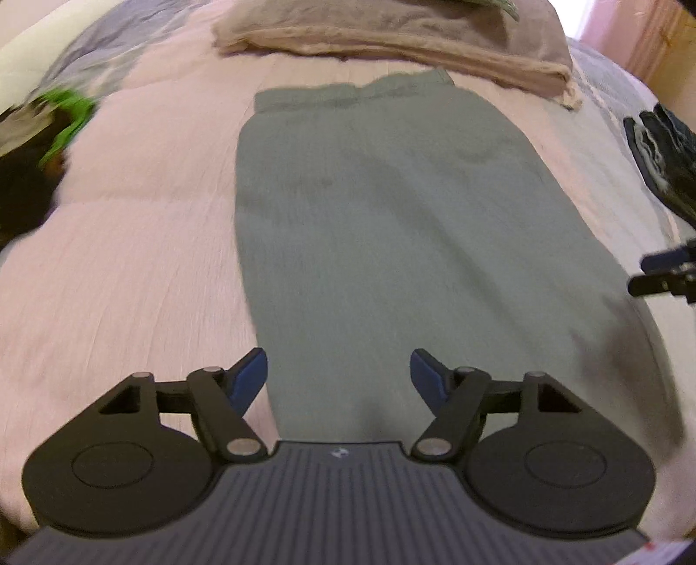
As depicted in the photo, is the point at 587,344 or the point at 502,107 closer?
the point at 587,344

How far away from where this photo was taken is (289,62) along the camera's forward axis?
1.532 feet

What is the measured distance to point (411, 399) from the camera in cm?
23.6

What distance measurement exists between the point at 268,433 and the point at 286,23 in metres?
0.621

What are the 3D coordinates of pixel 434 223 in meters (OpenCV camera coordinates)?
(0.092, -0.064, 0.317)

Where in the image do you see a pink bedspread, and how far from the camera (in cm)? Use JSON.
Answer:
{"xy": [131, 261], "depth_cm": 29.1}

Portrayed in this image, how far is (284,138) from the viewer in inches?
14.56

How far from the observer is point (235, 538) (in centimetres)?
3.9

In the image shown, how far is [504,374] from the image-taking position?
24.4 centimetres

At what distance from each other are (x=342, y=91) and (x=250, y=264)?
31.1cm

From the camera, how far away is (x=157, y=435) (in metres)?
0.061

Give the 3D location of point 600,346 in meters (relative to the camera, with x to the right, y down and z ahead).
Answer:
(0.265, 0.061, 0.252)

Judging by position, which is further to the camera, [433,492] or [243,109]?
[243,109]

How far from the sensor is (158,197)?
33.0 centimetres

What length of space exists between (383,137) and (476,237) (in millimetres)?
170

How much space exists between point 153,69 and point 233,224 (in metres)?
0.522

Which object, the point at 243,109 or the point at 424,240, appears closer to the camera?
the point at 424,240

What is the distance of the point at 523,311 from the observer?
275mm
